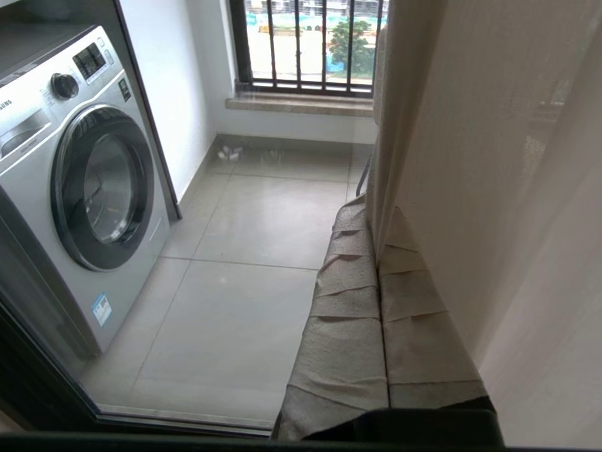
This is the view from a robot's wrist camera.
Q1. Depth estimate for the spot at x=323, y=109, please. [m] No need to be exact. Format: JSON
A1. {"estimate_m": 2.0}

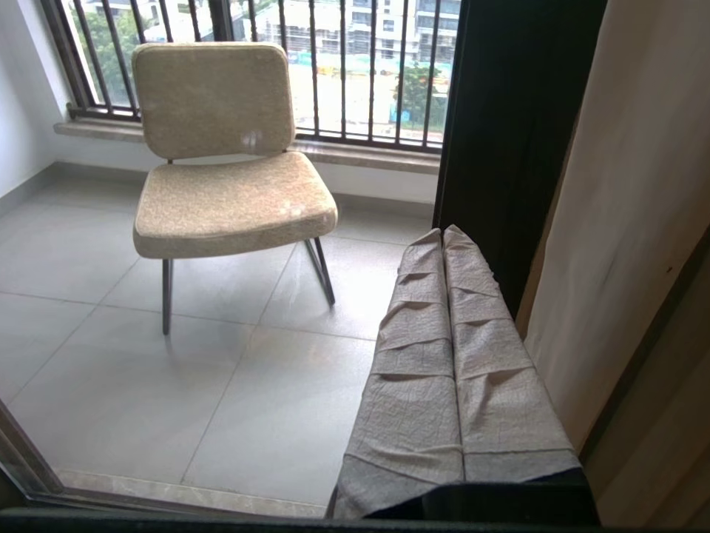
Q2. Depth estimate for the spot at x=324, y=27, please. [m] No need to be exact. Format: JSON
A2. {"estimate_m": 1.9}

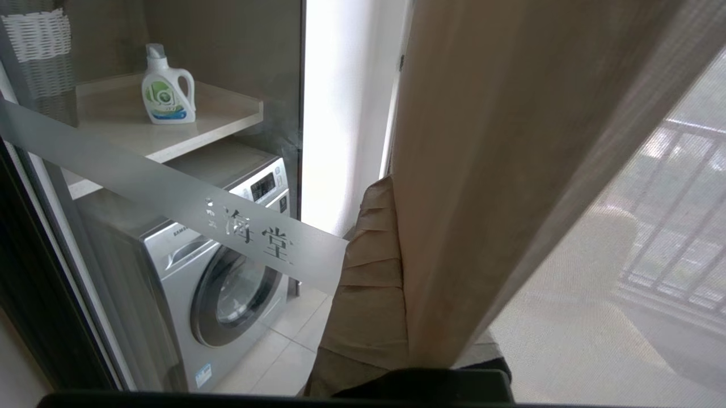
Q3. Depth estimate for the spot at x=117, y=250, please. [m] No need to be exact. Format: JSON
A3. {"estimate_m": 0.9}

